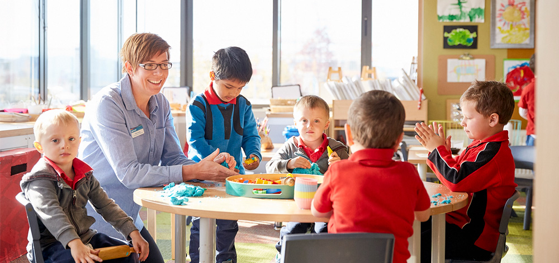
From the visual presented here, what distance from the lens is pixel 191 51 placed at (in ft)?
20.4

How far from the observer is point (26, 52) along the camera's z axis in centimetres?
396

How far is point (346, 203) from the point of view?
1.29m

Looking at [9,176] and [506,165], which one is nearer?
[506,165]

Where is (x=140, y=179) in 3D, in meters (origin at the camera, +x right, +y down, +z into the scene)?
(-0.51, 0.18, 1.78)

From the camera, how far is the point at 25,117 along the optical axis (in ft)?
11.3

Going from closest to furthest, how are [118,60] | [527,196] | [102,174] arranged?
[102,174] → [527,196] → [118,60]

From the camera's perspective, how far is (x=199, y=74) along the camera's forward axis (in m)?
6.24

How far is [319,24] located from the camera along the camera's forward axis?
6.02 m

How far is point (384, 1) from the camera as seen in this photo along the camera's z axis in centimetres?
588

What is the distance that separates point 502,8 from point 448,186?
14.3 ft

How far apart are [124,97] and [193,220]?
2.25ft

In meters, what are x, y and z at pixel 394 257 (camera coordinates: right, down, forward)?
(0.31, 0.34, 1.31)

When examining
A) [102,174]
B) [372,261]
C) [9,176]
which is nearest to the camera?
[372,261]

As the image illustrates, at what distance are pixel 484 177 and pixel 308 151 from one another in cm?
79

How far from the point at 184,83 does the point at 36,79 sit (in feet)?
7.37

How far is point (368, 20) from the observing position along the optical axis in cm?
588

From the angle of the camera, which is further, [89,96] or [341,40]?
[341,40]

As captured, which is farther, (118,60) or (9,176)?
(118,60)

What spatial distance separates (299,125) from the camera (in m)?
2.26

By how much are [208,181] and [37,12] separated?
119 inches

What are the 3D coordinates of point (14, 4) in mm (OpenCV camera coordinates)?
(-2029, -975, 3736)

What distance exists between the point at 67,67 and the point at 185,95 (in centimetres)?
153
